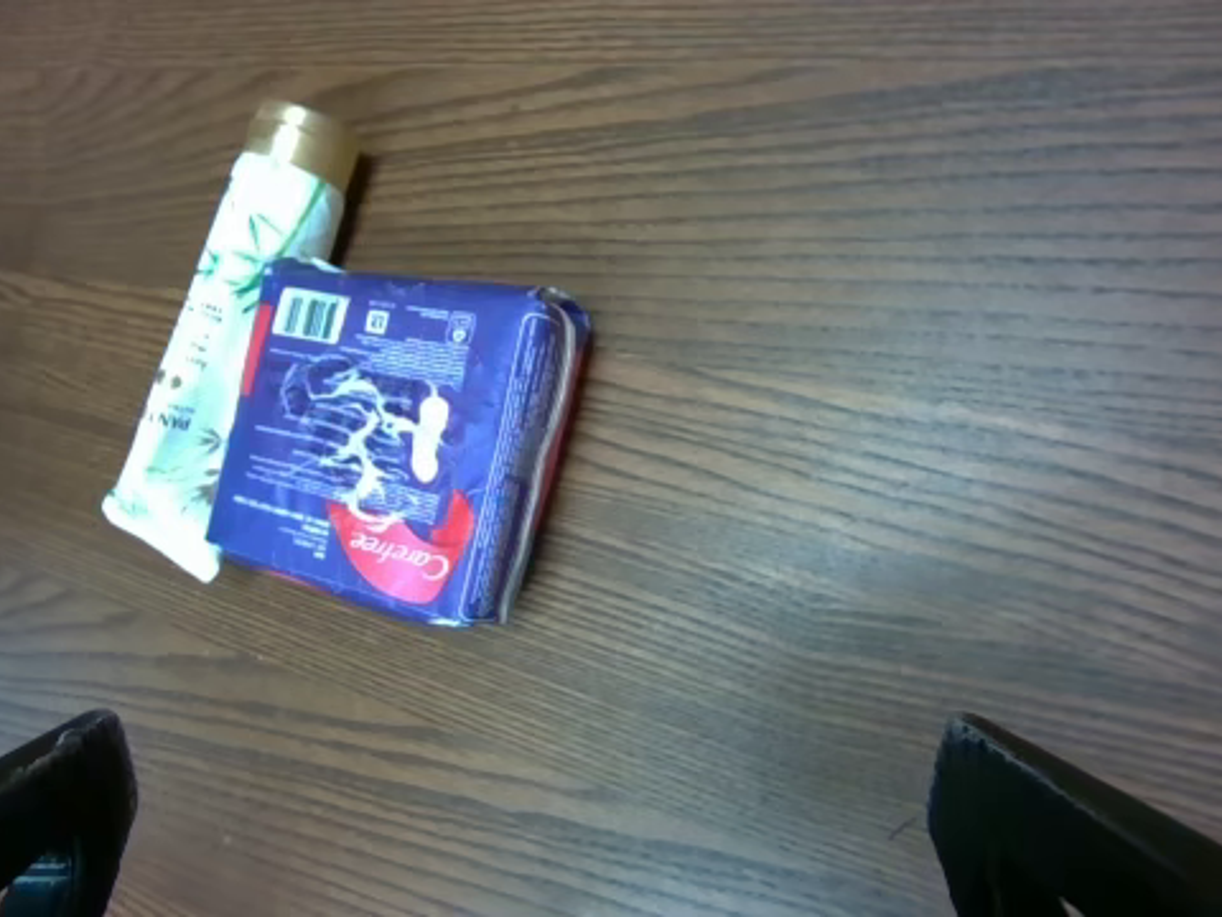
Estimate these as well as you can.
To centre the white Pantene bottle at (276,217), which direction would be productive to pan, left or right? Left
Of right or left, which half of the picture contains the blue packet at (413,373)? Left
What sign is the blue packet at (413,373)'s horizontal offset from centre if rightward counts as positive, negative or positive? Negative
